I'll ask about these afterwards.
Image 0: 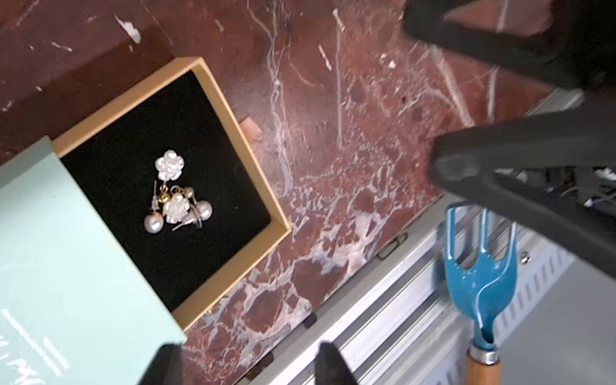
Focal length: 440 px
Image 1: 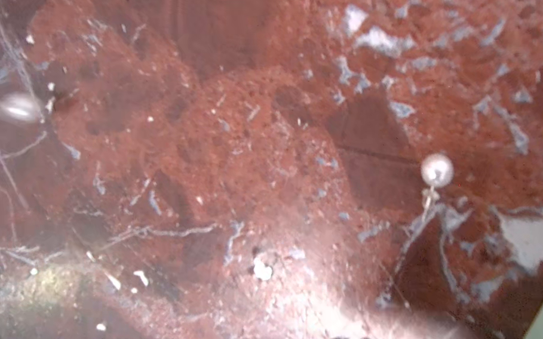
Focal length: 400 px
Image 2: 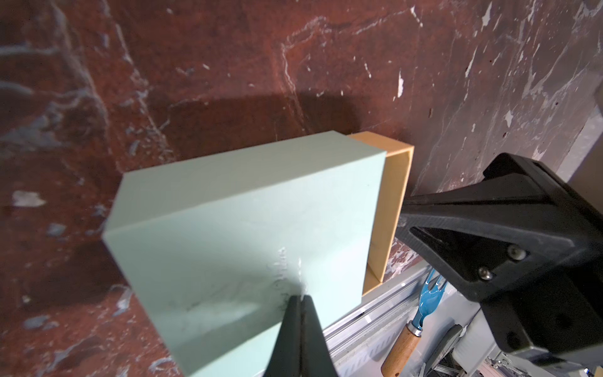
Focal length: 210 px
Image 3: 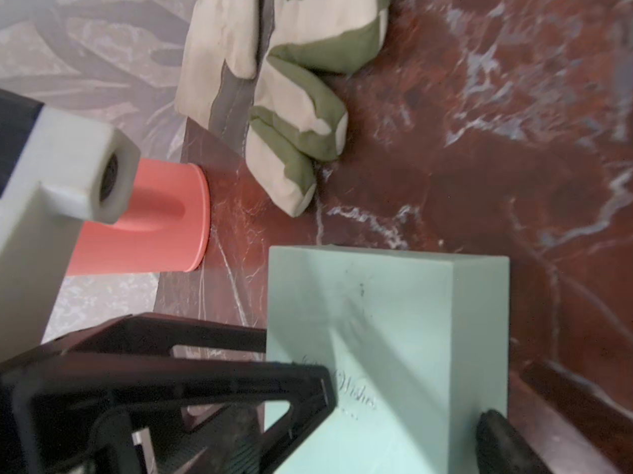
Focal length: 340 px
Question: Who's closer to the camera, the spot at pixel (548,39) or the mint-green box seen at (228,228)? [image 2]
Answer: mint-green box seen at (228,228)

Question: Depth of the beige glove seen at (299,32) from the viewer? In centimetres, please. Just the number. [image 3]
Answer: 18.0

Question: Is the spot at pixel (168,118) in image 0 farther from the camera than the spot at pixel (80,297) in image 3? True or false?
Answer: false

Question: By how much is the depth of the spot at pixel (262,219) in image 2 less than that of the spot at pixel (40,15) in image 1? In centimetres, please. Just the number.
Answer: 7.3

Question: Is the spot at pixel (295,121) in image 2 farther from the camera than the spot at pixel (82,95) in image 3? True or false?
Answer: false

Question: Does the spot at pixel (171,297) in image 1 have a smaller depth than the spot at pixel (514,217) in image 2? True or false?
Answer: false

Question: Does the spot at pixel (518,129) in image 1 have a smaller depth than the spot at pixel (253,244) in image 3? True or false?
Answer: true

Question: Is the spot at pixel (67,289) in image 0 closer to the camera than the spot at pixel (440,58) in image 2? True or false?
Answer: false

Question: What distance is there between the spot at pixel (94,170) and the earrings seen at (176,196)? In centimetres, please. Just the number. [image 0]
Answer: 3.5

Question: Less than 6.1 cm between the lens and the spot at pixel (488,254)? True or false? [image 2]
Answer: false

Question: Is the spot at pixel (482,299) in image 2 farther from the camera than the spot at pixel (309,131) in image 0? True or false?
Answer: false

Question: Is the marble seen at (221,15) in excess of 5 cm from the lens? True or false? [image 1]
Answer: true

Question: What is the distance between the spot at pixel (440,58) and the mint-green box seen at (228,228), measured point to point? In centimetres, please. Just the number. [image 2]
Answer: 15.7

